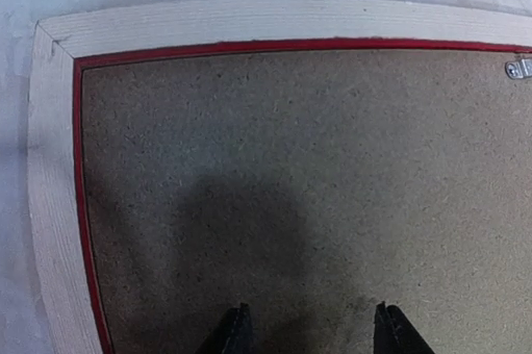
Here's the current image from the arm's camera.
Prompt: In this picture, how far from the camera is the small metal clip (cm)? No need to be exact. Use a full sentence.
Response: The depth at the small metal clip is 14 centimetres.

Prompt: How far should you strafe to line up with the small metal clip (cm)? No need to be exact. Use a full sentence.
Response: For the fingers to line up with the small metal clip, the hand should shift 10 centimetres right.

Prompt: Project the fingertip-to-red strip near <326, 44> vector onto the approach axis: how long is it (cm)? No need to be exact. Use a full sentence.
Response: For the fingertips to be even with the red strip near <326, 44>, the arm must advance 6 centimetres.

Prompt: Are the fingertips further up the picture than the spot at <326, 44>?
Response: No.

